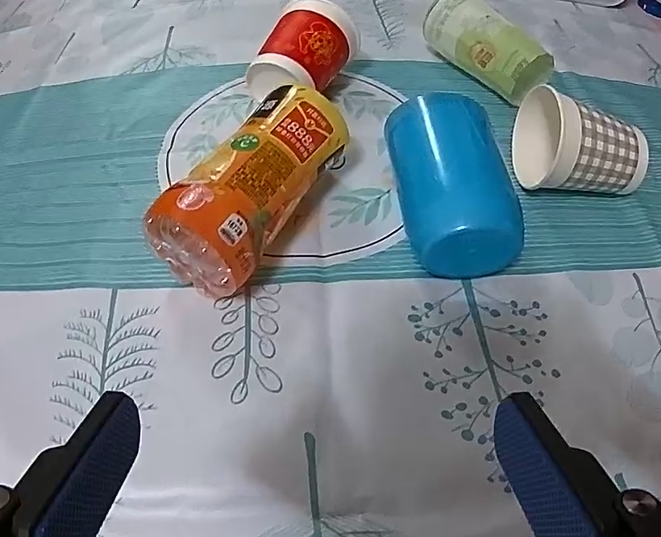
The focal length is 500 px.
Point column 58, row 532 nearer to the lens than point column 170, row 10? Write 1 for yes and 0 for no.
1
Which is at a greater distance from the camera, point column 437, row 267 or point column 537, row 514?
point column 437, row 267
How far away does point column 201, row 173 sit from the point where this was shot, in centimetres? Round it.
approx. 25 centimetres
Does point column 549, row 259 or point column 86, row 493 sit farther from the camera?
point column 549, row 259
Let me check the distance from point column 86, row 493 to point column 201, row 173. Measure in centimetres. Round it.
approx. 19 centimetres
How far apart are point column 549, row 259 and point column 170, row 10 in real space, point to point, in centimetres? Round it.
approx. 45 centimetres
